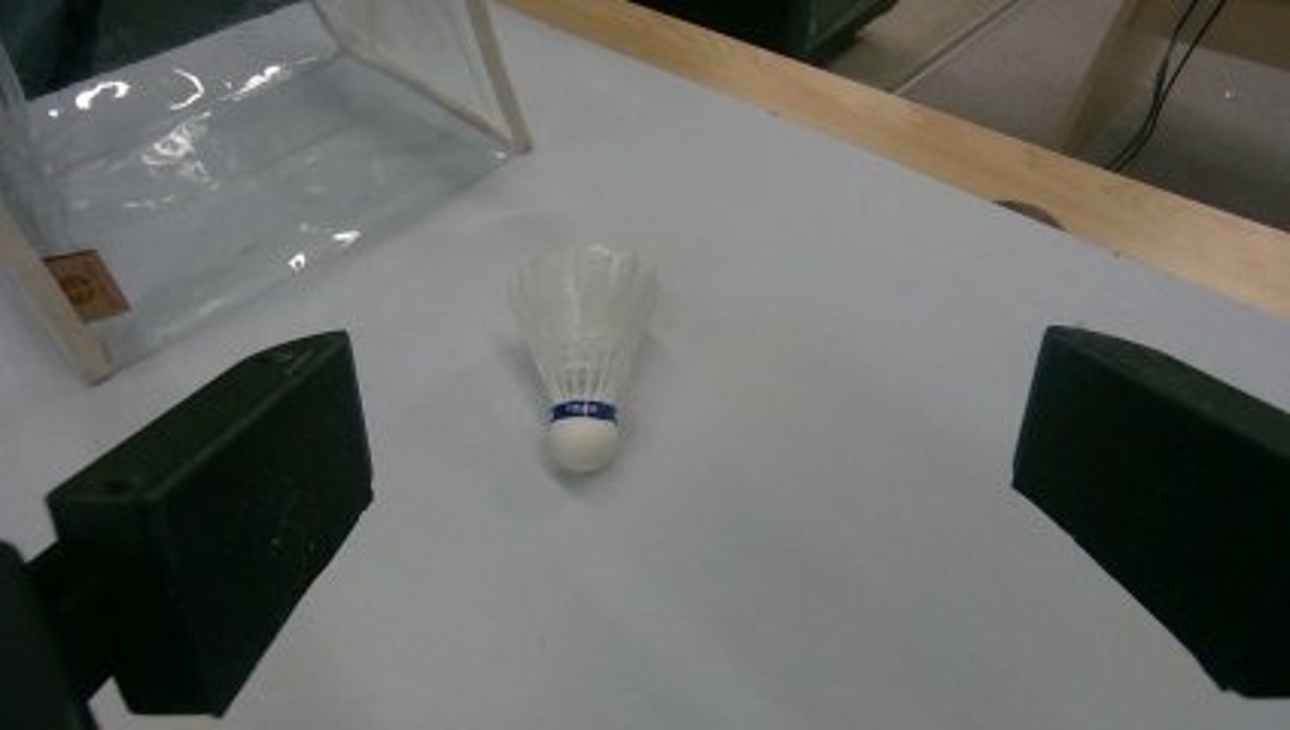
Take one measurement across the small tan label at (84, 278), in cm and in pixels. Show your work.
True size ≈ 2.9 cm
Opposite edges: (68, 252), (108, 317)
Apparent size = √((108 - 68)² + (317 - 252)²) = 76 px
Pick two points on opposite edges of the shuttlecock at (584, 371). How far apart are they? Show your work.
True size ≈ 8.4 cm
Opposite edges: (584, 247), (584, 472)
Apparent size = 472 - 247 = 225 px
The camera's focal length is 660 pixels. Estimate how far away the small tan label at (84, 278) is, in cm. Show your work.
Distance from the camera = focal length × true size / apparent size = 660 × 2.9 / 76 = 25.2 cm
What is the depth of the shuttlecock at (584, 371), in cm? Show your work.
Distance from the camera = focal length × true size / apparent size = 660 × 8.4 / 225 = 24.6 cm
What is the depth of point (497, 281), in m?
0.322
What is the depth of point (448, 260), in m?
0.334
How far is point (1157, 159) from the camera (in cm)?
136.8
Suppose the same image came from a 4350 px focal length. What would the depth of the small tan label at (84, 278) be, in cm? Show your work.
Distance from the camera = focal length × true size / apparent size = 4350 × 2.9 / 76 = 166.0 cm
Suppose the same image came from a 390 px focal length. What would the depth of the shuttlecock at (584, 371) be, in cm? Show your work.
Distance from the camera = focal length × true size / apparent size = 390 × 8.4 / 225 = 14.6 cm
